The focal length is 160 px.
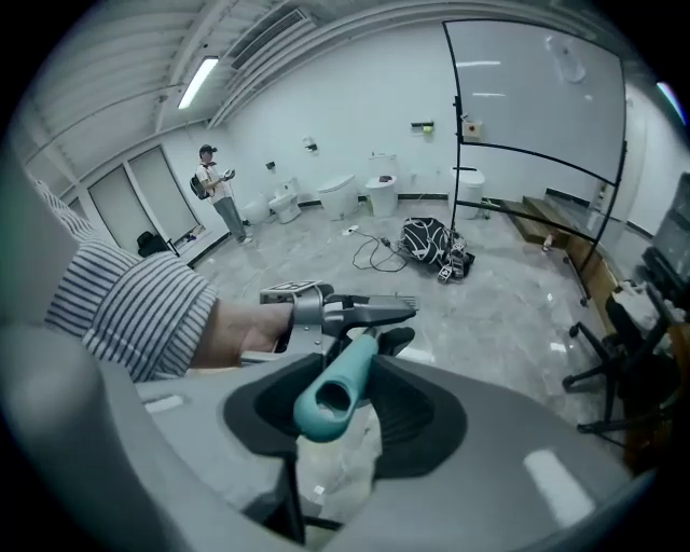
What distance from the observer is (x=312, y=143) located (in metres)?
2.329

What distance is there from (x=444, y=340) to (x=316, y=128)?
322.9 cm

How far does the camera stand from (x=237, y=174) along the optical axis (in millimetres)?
3166

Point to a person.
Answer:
(221,184)

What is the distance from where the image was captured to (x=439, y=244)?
1.127 meters

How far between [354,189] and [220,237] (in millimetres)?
3077

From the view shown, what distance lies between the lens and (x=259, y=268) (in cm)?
176.5

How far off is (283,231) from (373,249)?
1.670 m

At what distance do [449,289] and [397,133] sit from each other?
86.25 inches

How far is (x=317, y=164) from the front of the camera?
8.445 ft

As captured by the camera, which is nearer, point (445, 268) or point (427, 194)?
point (445, 268)

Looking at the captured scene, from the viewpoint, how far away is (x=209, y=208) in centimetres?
284.6

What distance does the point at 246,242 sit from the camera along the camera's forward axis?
2.599 m

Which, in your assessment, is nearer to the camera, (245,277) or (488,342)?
(488,342)

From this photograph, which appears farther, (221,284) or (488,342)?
(221,284)

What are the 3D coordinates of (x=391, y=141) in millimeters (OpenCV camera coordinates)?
(645, -1880, 1881)

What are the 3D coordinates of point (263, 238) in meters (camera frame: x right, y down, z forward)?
(-1.346, -0.583, 2.452)

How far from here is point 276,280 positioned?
4.936ft
